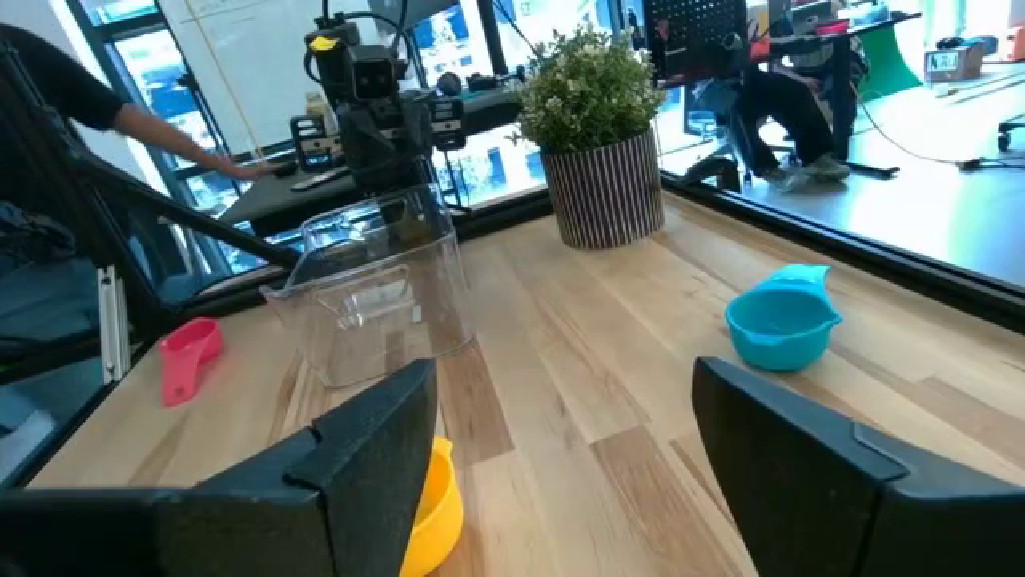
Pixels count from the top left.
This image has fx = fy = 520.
Operator: In the camera image, which way does the gripper travel when it goes straight from the yellow cup located at (439, 513) over to the leafy green plant located at (593, 98): right or left?
Robot: right
Operator: If this image were shown on a transparent display and viewed from its back, is the yellow cup located at (439, 513) to the right or left of the leafy green plant located at (593, 98)?
Robot: right
Operator: If you swept your eyes up from the bottom edge of the picture, which of the leafy green plant located at (593, 98) or the yellow cup located at (439, 513) would you come to first?
Robot: the yellow cup
Operator: Which fits the blank to make this true, closer to or farther from: 'the leafy green plant located at (593, 98) is ___ the camera than the yellow cup located at (439, 513)'?
Robot: farther from
